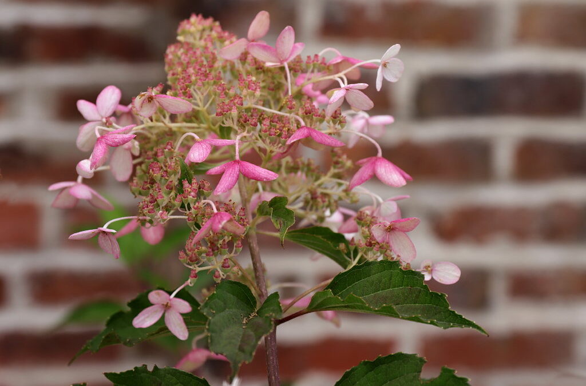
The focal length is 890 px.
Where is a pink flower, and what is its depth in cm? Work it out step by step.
Position in the image: (235, 172)
Edges: (205, 173), (278, 174)
Size in the image = √((278 - 205)² + (174 - 173)²) = 73 px
Physical size ≈ 3.3 cm
Depth = focal length · physical size / size in the image = 890 · 3.3 / 73 = 40.2 cm
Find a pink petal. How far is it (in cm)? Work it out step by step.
Position in the image: (257, 172)
Edges: (240, 167), (276, 178)
Size in the image = √((276 - 240)² + (178 - 167)²) = 38 px
Physical size ≈ 1.7 cm
Depth = focal length · physical size / size in the image = 890 · 1.7 / 38 = 39.8 cm
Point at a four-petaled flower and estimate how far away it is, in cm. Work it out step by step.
Position in the image: (96, 115)
Edges: (77, 147), (114, 86)
Size in the image = √((114 - 77)² + (147 - 86)²) = 71 px
Physical size ≈ 3.8 cm
Depth = focal length · physical size / size in the image = 890 · 3.8 / 71 = 47.6 cm
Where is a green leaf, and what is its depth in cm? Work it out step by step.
Position in the image: (388, 295)
Edges: (328, 285), (486, 334)
Size in the image = √((486 - 328)² + (334 - 285)²) = 165 px
Physical size ≈ 8.0 cm
Depth = focal length · physical size / size in the image = 890 · 8.0 / 165 = 43.2 cm
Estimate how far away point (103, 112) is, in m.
0.46
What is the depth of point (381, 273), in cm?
43.7
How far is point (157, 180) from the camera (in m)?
0.43
